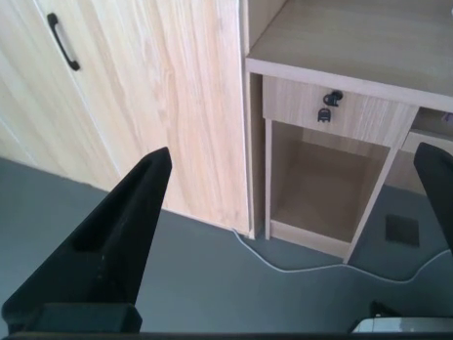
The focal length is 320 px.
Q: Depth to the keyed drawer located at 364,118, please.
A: That's 23.2 in.
